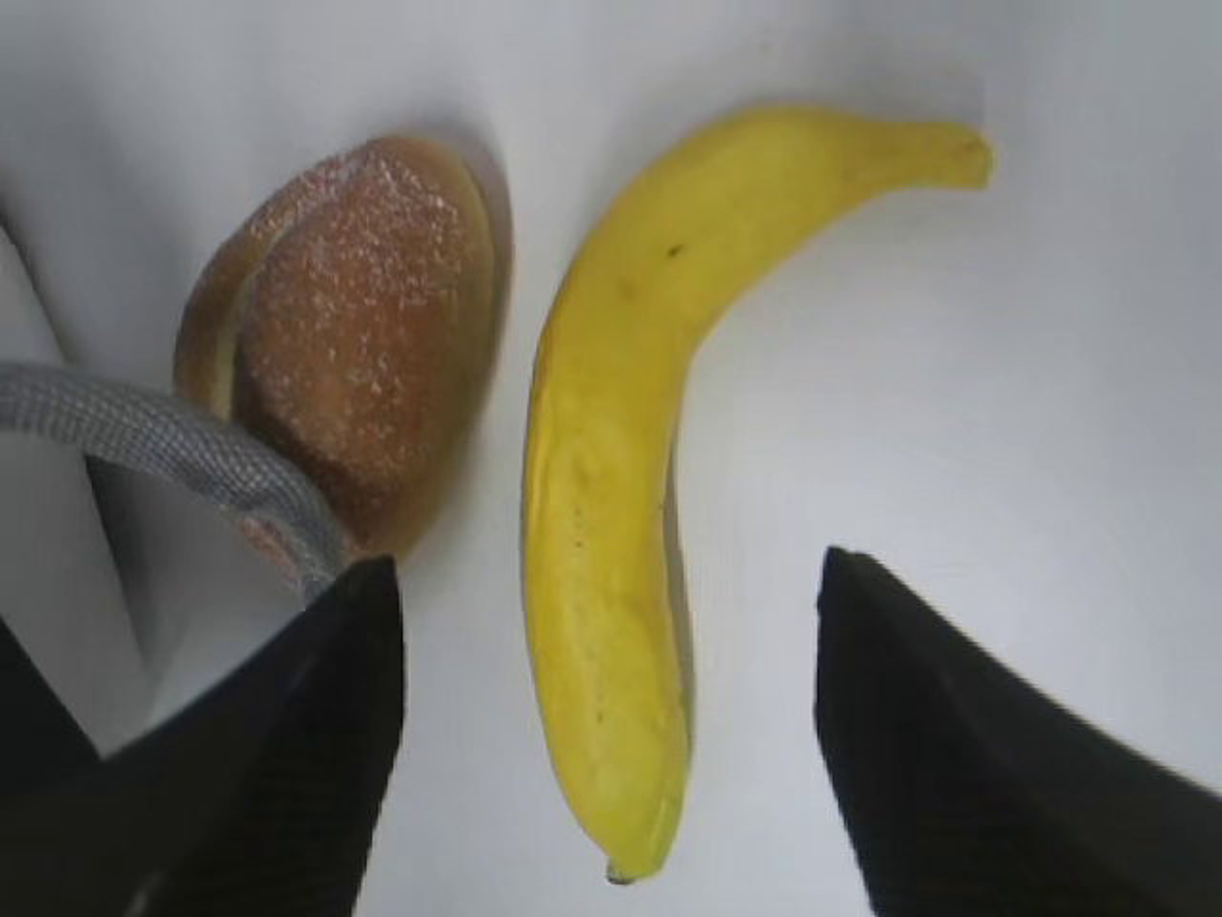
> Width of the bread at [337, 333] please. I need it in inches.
2.8in or so.
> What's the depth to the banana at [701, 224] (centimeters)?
I'd say 20.6cm.
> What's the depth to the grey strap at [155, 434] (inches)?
Somewhere near 7.3in.
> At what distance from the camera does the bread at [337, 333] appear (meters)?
The camera is 0.203m from the bread at [337, 333].
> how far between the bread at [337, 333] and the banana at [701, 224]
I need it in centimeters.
Estimated: 8.3cm.
